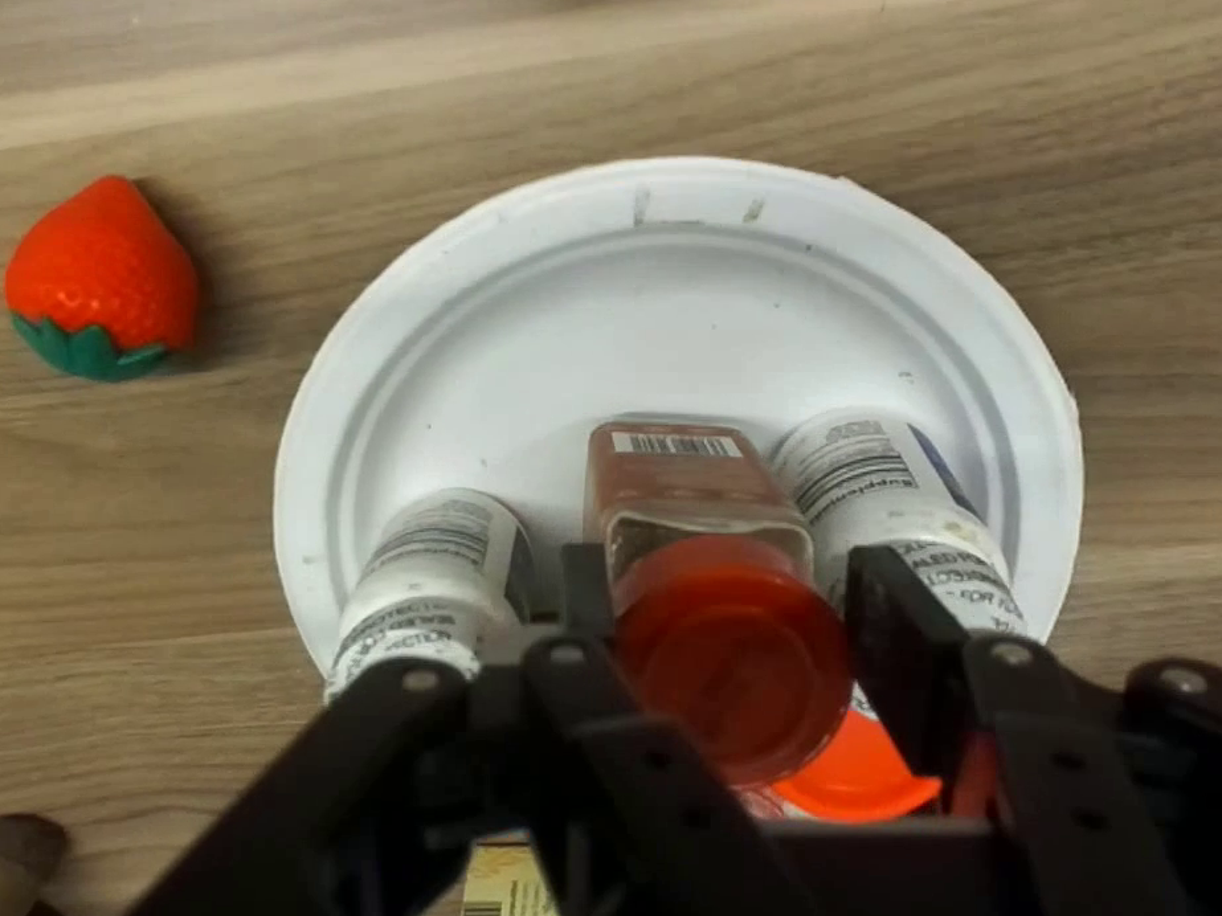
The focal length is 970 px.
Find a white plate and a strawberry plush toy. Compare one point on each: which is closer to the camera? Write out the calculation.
White plate: at (724, 290), depth: about 25.0 cm
Strawberry plush toy: at (101, 279), depth: about 22.2 cm
Comparison: 22.2 < 25.0
Answer: strawberry plush toy
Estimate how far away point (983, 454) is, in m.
0.256
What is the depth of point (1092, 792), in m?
0.092
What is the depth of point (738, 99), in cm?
23.4
